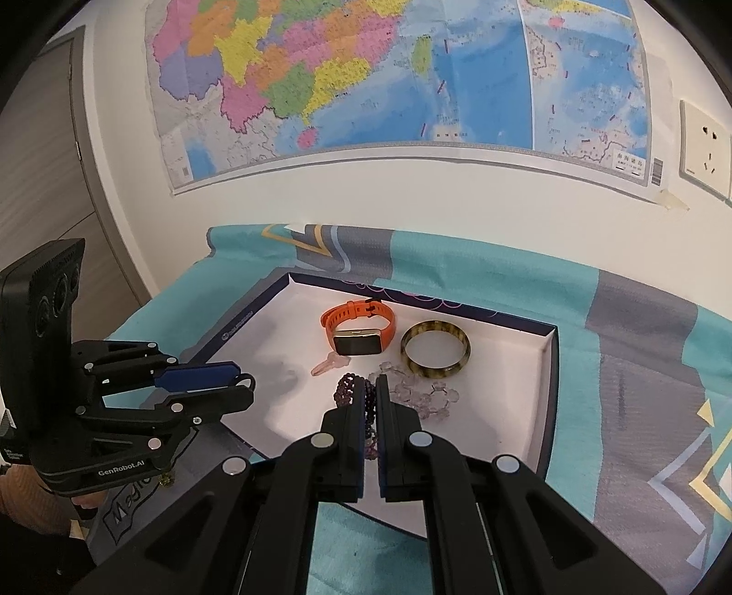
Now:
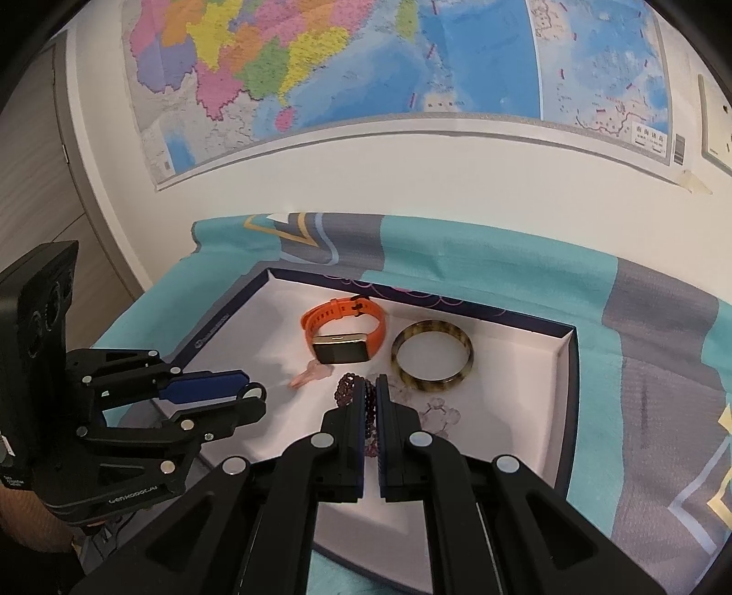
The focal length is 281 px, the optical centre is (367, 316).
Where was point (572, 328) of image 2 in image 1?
[554, 328]
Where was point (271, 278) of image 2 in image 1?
[291, 282]
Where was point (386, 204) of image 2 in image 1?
[396, 220]
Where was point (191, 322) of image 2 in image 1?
[213, 319]
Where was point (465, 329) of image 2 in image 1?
[463, 328]
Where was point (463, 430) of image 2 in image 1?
[461, 411]
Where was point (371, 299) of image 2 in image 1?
[382, 302]
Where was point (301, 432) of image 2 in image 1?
[322, 411]
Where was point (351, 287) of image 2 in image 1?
[365, 291]
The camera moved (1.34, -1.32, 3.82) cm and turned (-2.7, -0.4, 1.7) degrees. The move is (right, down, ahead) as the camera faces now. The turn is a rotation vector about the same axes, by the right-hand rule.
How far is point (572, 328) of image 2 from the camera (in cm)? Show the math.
Match in image 1: (554, 328)
Lens distortion: too large to triangulate
Estimated depth ≈ 16.2 cm
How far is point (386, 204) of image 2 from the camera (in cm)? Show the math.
Match in image 1: (396, 220)
Lens distortion: small
Without the rotation = (396, 220) rotated by (2.7, 0.4, -1.7) degrees = (395, 204)
Shift in x = 395 - 386 = 9 px, too small to triangulate
Estimated depth ≈ 29.4 cm
